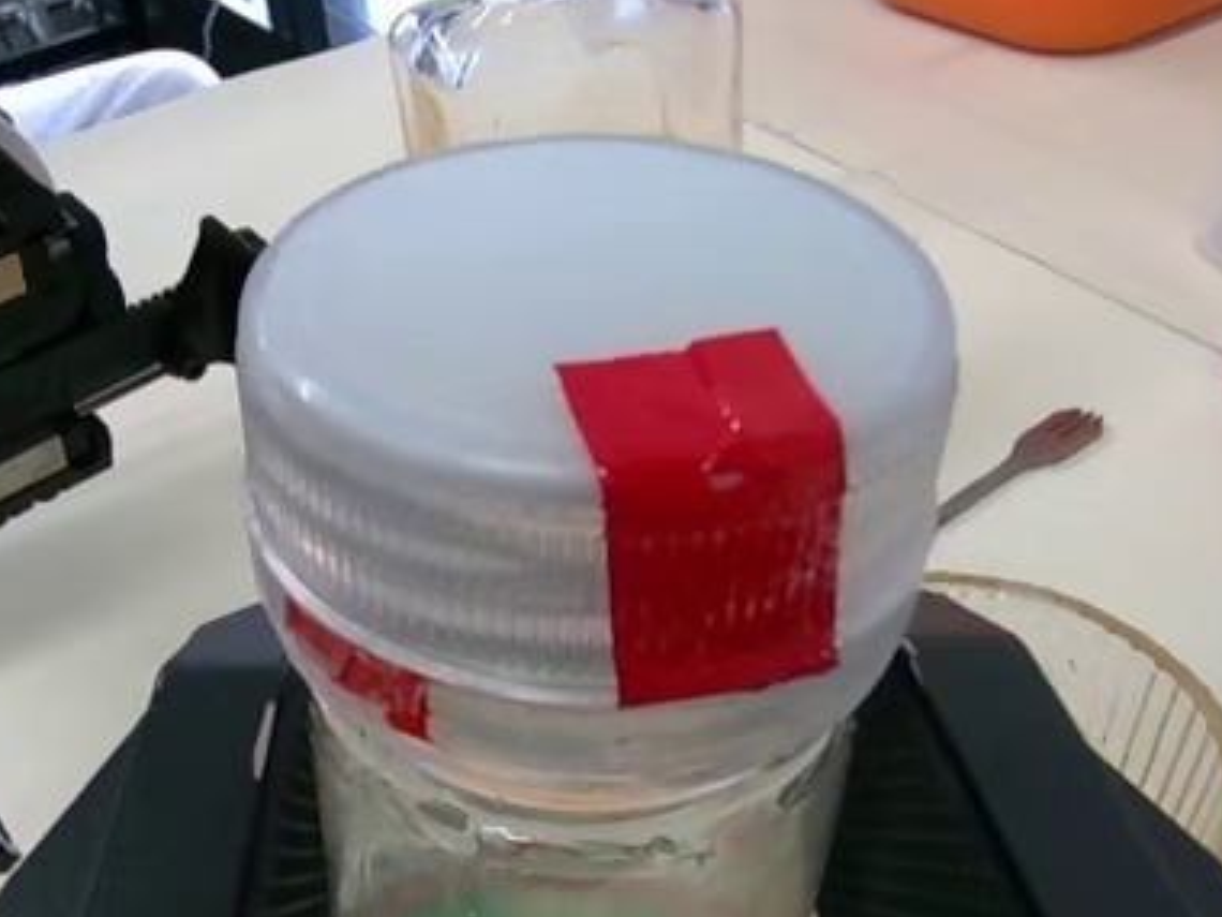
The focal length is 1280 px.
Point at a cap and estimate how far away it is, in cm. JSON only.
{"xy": [596, 452], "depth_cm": 5.5}
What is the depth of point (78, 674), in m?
0.339
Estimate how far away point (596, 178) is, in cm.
7.7
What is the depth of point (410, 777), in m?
0.069
